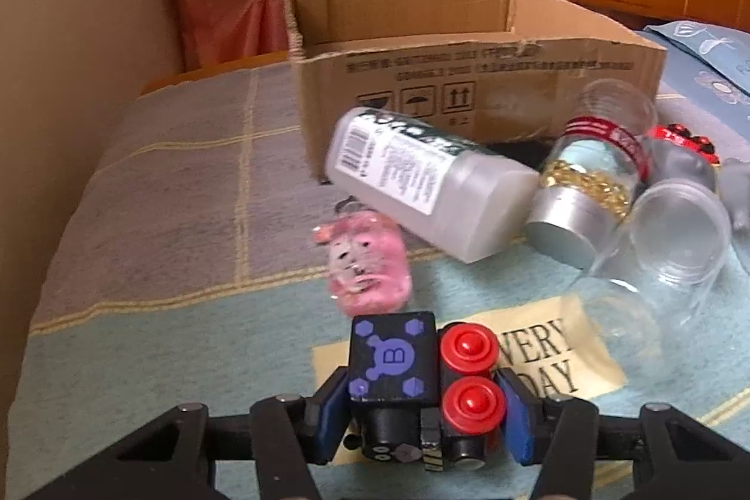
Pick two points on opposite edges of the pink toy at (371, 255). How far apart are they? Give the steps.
Physical span ≈ 3.4 cm
Edge pixels: (328, 268), (404, 246)
Apparent span = √((404 - 328)² + (268 - 246)²) = 79 px
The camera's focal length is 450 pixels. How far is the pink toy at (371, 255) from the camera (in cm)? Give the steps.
Depth = focal length × physical span / apparent span = 450 × 3.4 / 79 = 19.4 cm
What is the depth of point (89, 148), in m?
0.357
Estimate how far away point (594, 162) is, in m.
0.191
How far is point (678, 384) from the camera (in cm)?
16.6
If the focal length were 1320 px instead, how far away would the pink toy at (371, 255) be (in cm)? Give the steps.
Depth = focal length × physical span / apparent span = 1320 × 3.4 / 79 = 56.8 cm
